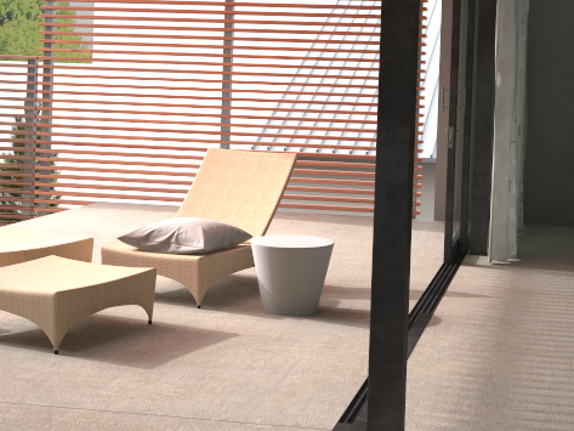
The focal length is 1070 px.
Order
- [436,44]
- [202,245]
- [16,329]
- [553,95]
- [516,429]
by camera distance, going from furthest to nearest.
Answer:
[436,44] > [553,95] > [202,245] > [16,329] > [516,429]

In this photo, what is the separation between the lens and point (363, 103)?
10.3 m

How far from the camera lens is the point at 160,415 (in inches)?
172

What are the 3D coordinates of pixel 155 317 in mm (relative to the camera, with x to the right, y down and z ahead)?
(-699, 541, 6030)

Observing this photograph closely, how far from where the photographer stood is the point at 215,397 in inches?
181

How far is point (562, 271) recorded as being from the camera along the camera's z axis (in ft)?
24.7

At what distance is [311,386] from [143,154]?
6515 mm

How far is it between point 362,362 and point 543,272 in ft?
8.96

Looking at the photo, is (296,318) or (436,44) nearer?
(296,318)

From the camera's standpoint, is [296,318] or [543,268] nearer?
[296,318]

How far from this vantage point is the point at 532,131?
9.90 meters

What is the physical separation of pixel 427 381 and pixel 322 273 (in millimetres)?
1471

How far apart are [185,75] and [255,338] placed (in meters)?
14.6

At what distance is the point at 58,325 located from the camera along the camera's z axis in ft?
17.2

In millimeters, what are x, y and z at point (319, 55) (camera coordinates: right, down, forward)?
(479, -2378, 15863)

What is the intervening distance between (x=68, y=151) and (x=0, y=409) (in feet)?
22.8

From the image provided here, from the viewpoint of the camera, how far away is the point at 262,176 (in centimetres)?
710

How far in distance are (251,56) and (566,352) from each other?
5.98 m

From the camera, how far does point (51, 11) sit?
11.1 meters

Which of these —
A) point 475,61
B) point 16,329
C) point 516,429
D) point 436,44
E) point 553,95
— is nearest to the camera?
point 516,429

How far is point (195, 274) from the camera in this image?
622cm

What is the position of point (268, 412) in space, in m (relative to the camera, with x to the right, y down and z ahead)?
(-0.06, 0.77, 4.41)

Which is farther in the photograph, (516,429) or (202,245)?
(202,245)
